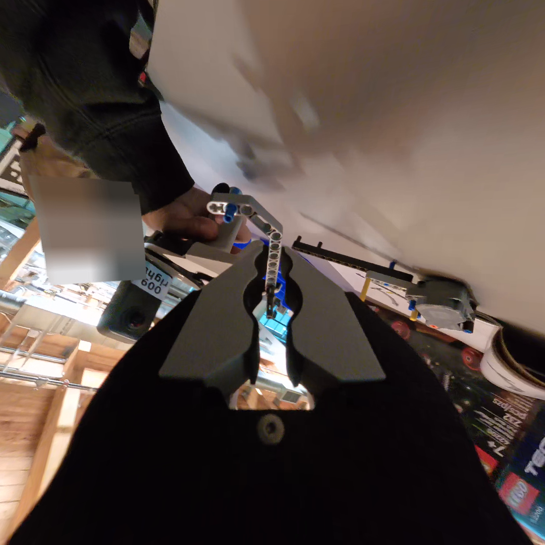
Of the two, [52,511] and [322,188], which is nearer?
[52,511]

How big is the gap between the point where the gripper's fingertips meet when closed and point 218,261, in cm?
4.0

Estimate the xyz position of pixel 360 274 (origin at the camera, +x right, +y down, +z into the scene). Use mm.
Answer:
(121, 3, 312)

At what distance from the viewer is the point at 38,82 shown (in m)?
0.150

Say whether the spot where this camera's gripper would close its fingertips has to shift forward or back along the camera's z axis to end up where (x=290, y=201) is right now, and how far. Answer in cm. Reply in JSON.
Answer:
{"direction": "forward", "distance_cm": 8.5}

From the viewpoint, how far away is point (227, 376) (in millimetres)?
67

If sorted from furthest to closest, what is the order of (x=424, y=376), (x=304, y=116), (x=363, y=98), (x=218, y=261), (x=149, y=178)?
1. (x=149, y=178)
2. (x=218, y=261)
3. (x=304, y=116)
4. (x=363, y=98)
5. (x=424, y=376)

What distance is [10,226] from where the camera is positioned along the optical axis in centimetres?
349.3

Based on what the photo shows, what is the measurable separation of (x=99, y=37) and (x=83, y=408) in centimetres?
406.1

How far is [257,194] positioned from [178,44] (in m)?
0.159

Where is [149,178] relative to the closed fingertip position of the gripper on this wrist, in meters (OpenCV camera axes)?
(-0.118, -0.076, 0.067)

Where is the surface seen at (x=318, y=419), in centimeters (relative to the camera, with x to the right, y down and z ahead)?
(1.0, 3.3, 5.2)

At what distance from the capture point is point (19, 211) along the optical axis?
4.017 metres

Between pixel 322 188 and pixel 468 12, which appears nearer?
pixel 468 12

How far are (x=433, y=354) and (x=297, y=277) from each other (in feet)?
1.093

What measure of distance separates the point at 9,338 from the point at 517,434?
4831 mm

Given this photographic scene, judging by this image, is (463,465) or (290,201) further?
(290,201)

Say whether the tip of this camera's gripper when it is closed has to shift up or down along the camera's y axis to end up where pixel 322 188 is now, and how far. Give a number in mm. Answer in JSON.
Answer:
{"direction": "up", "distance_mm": 51}

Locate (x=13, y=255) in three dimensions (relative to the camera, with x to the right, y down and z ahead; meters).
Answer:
(-3.327, -0.220, 2.934)

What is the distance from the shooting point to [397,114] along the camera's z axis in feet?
0.298

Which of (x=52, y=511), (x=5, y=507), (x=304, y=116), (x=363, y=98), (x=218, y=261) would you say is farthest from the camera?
(x=5, y=507)

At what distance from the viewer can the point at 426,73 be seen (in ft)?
0.241

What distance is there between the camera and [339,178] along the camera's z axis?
0.152 meters

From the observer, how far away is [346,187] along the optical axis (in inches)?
6.15

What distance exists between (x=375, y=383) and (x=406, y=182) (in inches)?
4.11

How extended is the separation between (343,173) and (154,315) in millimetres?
228

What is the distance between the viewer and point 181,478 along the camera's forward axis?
43mm
